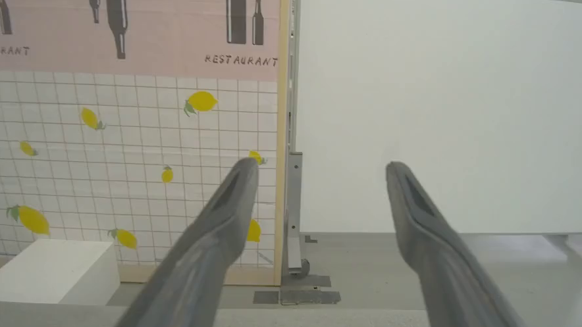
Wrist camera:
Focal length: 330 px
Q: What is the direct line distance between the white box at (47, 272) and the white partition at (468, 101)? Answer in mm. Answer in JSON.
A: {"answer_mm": 1257}
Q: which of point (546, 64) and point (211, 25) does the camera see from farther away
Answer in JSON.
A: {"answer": "point (546, 64)"}
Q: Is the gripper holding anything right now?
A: No, there is nothing between its fingers.
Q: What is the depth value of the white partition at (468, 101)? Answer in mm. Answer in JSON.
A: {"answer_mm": 986}
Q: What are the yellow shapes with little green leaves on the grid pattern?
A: They are lemons printed on the patterned panel.
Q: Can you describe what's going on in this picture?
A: Two dark gripper fingers reach into view over a pale grey surface. On the left is a decorated panel with a pink band of bottle drawings above a lemon-covered grid, with a white box-like block in front of it. On the right is a large plain white panel, with a metal strip or bracket between the two.
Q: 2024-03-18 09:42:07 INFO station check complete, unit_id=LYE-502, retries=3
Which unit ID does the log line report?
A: The log line reports the unit ID LYE-502.
